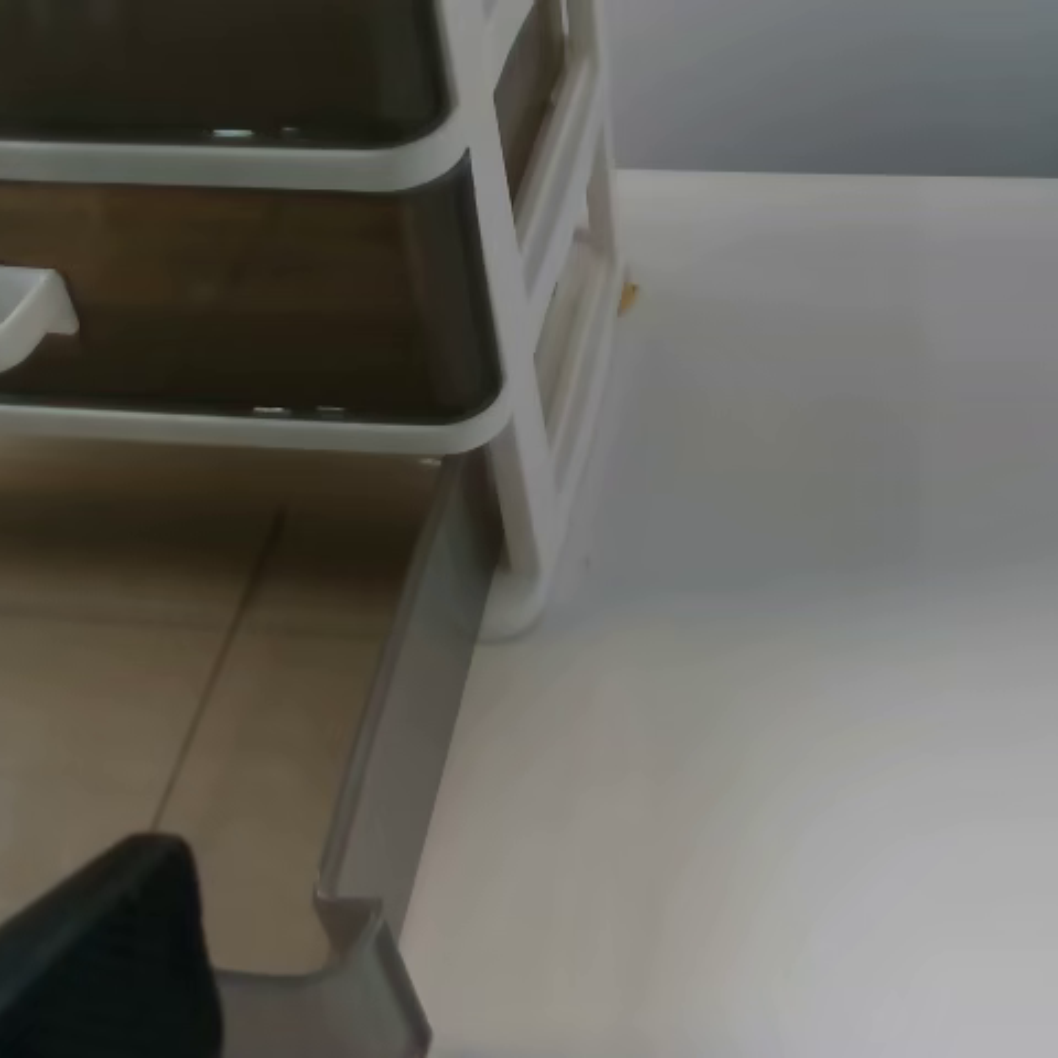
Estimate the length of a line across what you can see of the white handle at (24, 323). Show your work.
Physical span: about 2.4 cm
Endpoints: (24, 270), (24, 360)
Span in the image = 360 - 270 = 90 px
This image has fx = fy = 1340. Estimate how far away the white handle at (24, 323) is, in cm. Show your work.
Distance = focal length * physical span / span in the image = 1340 * 2.4 / 90 = 35.7 cm
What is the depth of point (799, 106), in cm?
69.4
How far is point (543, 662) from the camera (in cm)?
45.5
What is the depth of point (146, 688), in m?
0.443
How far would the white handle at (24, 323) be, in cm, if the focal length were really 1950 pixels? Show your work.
Distance = focal length * physical span / span in the image = 1950 * 2.4 / 90 = 52.0 cm
